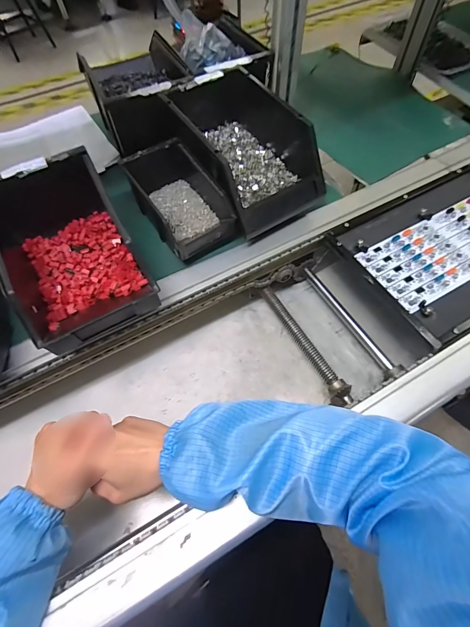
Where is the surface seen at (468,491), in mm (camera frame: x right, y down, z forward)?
(167, 127, 226)

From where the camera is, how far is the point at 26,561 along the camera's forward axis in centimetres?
26.8

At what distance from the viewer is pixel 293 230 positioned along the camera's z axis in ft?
1.683

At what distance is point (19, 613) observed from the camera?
262 mm

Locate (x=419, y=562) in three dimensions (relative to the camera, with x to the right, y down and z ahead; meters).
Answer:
(0.119, 0.161, 0.204)

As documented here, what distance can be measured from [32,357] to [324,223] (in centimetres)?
47.1

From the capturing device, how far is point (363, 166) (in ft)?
2.031

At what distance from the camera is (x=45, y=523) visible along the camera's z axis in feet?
0.965

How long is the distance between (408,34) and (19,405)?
1033mm

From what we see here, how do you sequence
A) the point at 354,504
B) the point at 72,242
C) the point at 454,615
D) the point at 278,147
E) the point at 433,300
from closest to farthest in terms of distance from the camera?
1. the point at 454,615
2. the point at 354,504
3. the point at 433,300
4. the point at 72,242
5. the point at 278,147

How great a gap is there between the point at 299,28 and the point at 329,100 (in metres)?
0.194

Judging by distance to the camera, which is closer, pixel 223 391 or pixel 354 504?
pixel 354 504

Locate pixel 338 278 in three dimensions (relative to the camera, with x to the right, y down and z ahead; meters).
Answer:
(0.199, -0.067, 0.605)

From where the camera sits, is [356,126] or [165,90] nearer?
[165,90]

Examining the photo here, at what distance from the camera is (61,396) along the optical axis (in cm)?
51.1

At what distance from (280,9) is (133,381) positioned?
2.078ft

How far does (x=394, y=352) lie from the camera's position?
53.0cm

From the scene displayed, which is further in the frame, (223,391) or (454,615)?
(223,391)

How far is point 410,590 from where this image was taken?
196 mm

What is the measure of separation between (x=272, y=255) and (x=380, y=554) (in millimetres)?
379

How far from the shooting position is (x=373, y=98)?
0.702 metres

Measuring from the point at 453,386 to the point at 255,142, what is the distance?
0.492 m

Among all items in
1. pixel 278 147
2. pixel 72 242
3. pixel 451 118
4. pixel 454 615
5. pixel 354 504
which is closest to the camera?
pixel 454 615
